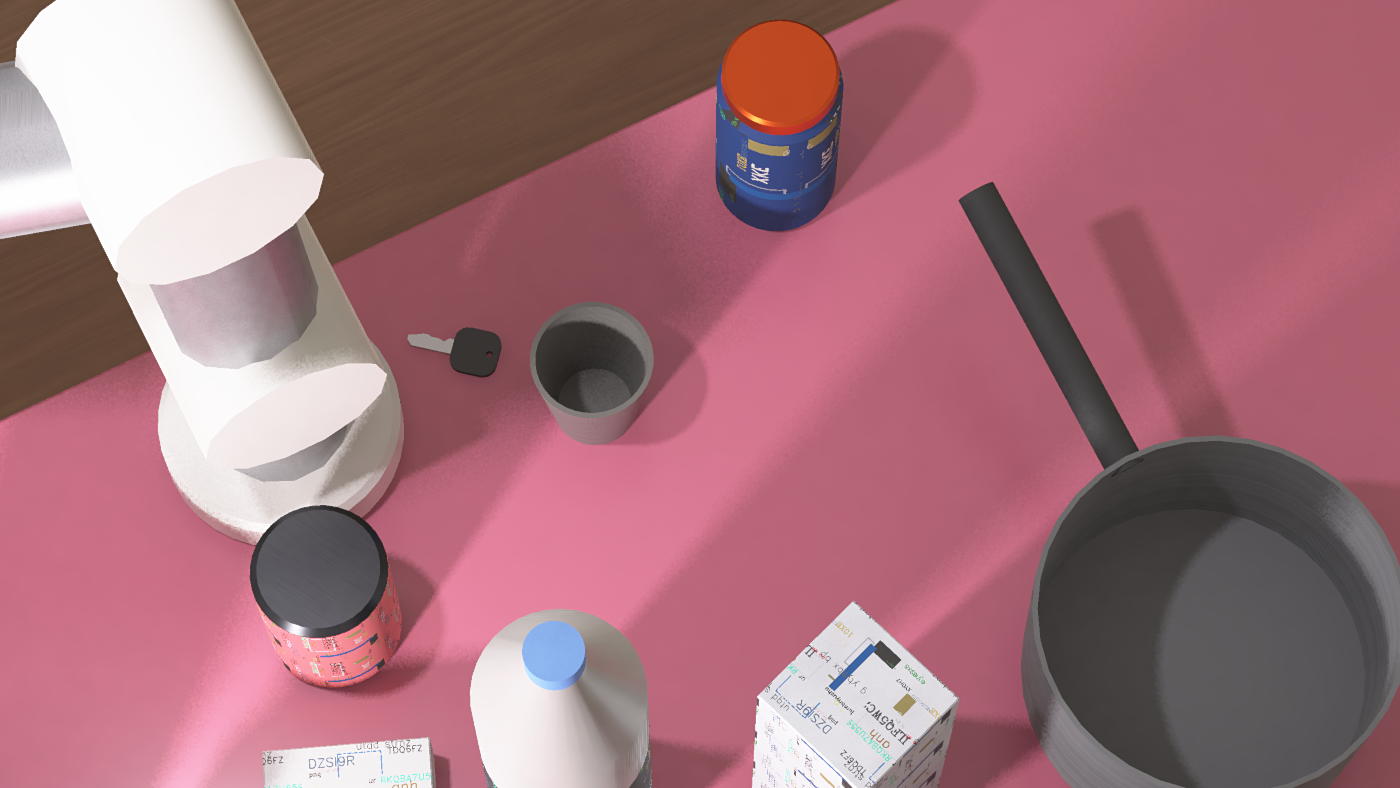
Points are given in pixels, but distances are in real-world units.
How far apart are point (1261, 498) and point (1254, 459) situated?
0.055 meters

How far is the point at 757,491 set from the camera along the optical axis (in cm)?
221.3

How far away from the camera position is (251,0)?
3.026 metres

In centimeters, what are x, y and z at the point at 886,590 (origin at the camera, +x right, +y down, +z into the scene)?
(10.5, 11.0, 219.4)

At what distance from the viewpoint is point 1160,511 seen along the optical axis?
2.205 metres

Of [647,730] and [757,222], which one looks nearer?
[647,730]

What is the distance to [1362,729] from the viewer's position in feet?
6.955

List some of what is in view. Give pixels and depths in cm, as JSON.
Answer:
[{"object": "can", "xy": [326, 596], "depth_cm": 207.8}, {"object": "bottle", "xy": [562, 705], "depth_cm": 188.2}]

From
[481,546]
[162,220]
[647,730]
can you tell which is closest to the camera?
[162,220]

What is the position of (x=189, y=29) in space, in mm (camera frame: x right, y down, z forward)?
(-229, -164, 1757)

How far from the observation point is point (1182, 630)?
7.158ft

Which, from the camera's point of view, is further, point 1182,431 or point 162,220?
point 1182,431

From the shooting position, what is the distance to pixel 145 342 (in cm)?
293.2

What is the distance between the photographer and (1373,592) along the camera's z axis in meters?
2.130

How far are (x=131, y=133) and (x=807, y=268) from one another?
0.609 meters

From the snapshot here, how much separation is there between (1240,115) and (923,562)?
1.095 feet

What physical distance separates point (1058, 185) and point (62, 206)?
700 millimetres

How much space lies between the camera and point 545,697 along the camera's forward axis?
1879 mm
